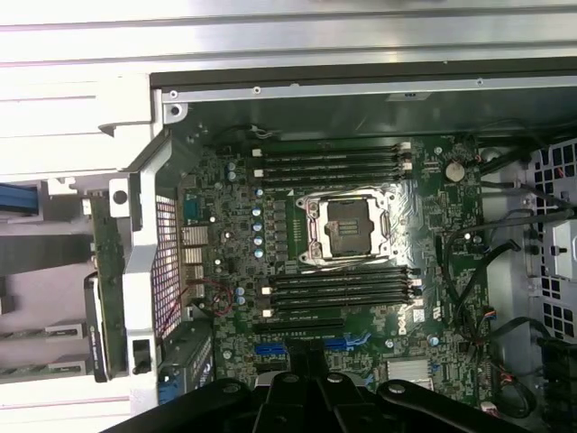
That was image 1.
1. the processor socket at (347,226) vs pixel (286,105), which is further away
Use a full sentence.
Between pixel (286,105) and the processor socket at (347,226), the one that lies farther from the camera is the processor socket at (347,226).
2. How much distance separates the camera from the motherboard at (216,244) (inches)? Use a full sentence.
The distance between the lens and the motherboard at (216,244) is 14.1 inches.
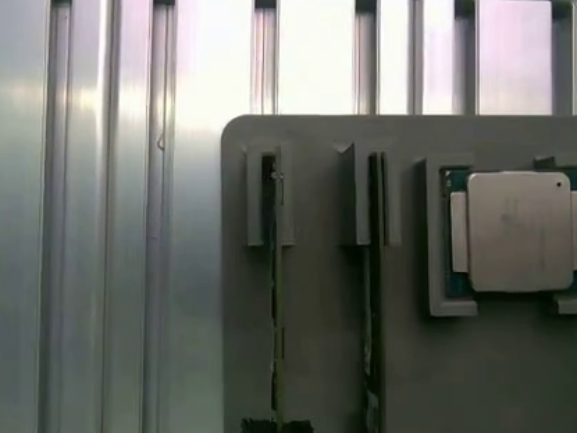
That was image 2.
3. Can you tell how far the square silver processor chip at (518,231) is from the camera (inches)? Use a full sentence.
The range from the camera to the square silver processor chip at (518,231) is 7.8 inches.
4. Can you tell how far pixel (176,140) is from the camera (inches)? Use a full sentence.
The scene depth at pixel (176,140) is 8.2 inches.
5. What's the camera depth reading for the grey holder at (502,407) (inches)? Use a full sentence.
The grey holder at (502,407) lies at roughly 8.2 inches from the camera.
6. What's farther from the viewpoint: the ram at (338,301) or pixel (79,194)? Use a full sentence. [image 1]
Between the ram at (338,301) and pixel (79,194), the object deeper in the scene is the ram at (338,301).
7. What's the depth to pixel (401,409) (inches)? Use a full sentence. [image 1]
The distance from the camera to pixel (401,409) comes out to 3.7 inches.
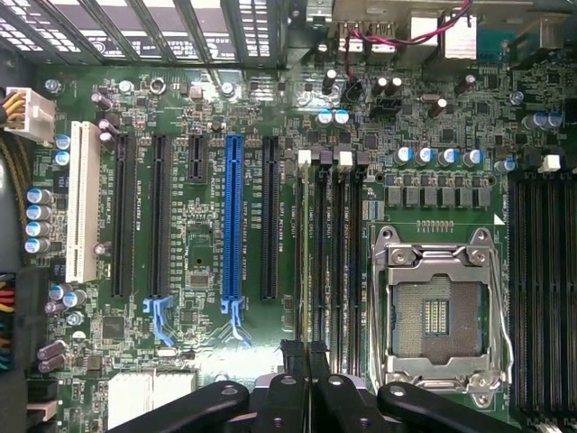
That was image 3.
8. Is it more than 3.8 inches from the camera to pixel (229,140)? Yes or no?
Yes
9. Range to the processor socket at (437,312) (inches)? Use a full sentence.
The processor socket at (437,312) sits 7.9 inches from the camera.
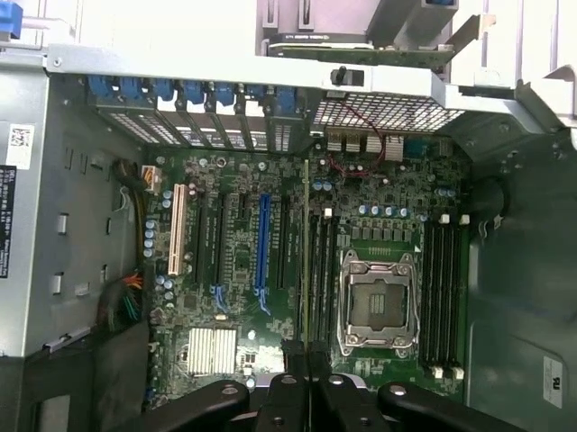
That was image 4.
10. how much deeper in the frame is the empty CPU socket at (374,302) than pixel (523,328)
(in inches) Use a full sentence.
Behind pixel (523,328), at a greater camera distance, sits the empty CPU socket at (374,302), by 3.0 inches.
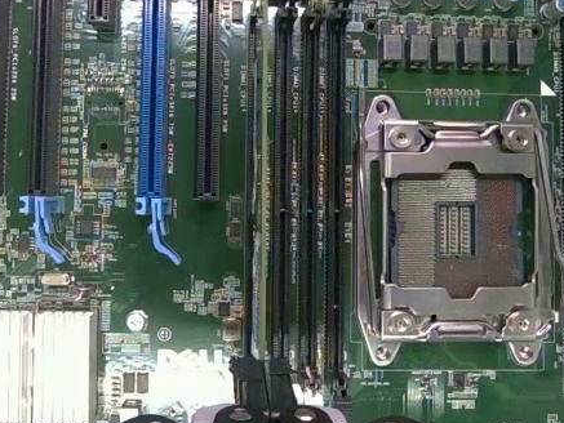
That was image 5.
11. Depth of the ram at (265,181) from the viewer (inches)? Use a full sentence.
From where the picture was taken, the ram at (265,181) is about 7.5 inches away.
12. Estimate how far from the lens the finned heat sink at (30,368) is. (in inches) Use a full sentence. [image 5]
Along the camera's viewing axis, the finned heat sink at (30,368) is 7.0 inches out.
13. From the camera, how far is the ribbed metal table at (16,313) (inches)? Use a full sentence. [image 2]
From where the picture was taken, the ribbed metal table at (16,313) is about 7.9 inches away.
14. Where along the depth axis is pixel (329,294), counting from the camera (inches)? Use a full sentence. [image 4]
From the lens, pixel (329,294) is about 13.6 inches away.
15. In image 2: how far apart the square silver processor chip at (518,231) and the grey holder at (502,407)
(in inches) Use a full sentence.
As the crow flies, the square silver processor chip at (518,231) to the grey holder at (502,407) is 2.6 inches.
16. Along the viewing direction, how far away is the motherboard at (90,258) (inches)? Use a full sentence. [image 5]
The camera is separated from the motherboard at (90,258) by 7.3 inches.
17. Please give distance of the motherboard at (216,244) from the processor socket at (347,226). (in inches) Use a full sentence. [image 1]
In the real scene, the motherboard at (216,244) and the processor socket at (347,226) are separated by 5.3 inches, point to point.
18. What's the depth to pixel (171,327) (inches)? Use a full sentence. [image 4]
The estimated depth of pixel (171,327) from the camera is 13.5 inches.
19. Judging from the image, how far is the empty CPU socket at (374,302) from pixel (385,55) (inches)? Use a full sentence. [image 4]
Pixel (385,55) lies at a distance from the empty CPU socket at (374,302) of about 8.9 inches.
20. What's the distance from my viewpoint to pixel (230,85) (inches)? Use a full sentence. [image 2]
The scene depth at pixel (230,85) is 8.4 inches.
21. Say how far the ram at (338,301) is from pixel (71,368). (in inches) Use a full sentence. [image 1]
The estimated distance from pixel (71,368) to the ram at (338,301) is 10.7 inches.
